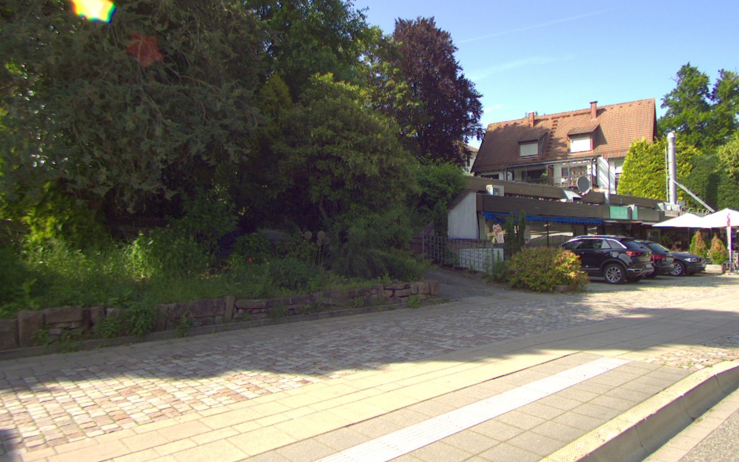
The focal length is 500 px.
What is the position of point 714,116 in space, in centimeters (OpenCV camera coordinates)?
(4233, -1348, 6236)

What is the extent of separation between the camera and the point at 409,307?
9.96 meters

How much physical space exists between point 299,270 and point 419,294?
2714mm

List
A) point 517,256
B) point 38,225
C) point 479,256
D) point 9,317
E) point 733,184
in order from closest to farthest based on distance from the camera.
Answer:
1. point 9,317
2. point 38,225
3. point 517,256
4. point 479,256
5. point 733,184

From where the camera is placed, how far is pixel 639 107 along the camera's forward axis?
174ft

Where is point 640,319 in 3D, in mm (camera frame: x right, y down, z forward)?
(4692, 1482, 8801)

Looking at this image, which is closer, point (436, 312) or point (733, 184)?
point (436, 312)

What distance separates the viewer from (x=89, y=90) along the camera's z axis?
21.3 ft

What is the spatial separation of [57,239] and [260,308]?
146 inches

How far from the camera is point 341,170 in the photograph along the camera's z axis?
10387 mm

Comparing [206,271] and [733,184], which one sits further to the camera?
[733,184]

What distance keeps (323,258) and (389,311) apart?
2.41m

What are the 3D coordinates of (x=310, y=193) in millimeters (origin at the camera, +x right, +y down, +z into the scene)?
(-1243, -750, 10584)

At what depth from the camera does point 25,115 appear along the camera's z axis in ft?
22.1

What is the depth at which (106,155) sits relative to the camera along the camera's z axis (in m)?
8.18

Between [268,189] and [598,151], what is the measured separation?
4806 cm

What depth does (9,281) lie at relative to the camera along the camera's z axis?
6.67m

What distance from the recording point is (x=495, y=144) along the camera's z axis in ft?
195

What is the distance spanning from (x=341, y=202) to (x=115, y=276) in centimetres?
502

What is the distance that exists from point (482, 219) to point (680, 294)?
932 cm

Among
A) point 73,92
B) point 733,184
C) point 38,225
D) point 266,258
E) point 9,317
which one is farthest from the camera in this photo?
point 733,184

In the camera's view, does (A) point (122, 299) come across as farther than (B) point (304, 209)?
No

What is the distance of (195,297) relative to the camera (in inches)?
295
